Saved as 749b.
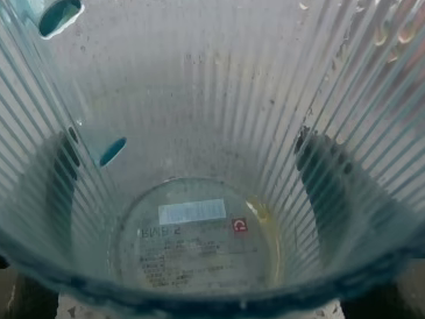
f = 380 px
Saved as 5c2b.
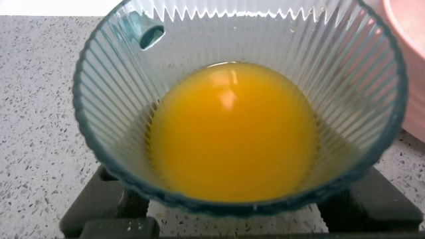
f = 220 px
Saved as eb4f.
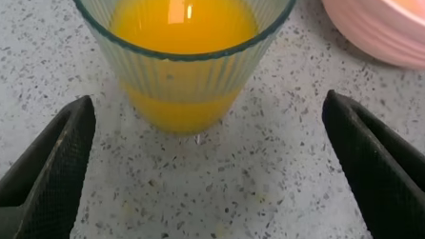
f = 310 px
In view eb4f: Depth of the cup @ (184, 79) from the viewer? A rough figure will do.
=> 11 cm.
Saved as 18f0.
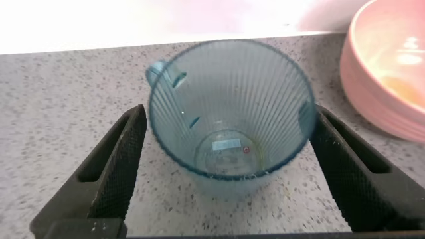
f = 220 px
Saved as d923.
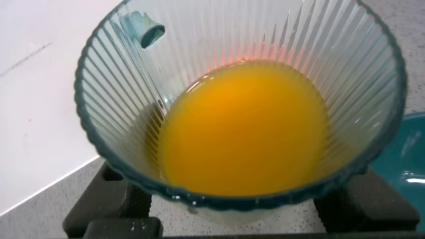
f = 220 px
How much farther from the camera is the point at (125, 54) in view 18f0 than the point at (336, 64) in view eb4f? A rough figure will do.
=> 6 cm.
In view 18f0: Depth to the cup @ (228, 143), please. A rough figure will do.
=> 21 cm.
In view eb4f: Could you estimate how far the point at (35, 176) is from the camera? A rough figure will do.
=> 8 cm.
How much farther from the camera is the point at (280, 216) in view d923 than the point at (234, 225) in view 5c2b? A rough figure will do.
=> 13 cm.
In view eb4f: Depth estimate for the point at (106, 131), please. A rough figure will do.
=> 19 cm.
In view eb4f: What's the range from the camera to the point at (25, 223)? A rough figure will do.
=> 7 cm.
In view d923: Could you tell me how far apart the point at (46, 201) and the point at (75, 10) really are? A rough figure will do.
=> 41 cm.
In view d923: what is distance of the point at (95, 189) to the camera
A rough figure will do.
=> 7 cm.
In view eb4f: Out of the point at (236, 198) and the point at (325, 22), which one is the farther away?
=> The point at (325, 22).
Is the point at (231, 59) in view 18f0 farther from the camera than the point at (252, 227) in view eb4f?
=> No.
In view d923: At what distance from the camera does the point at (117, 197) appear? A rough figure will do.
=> 7 cm.
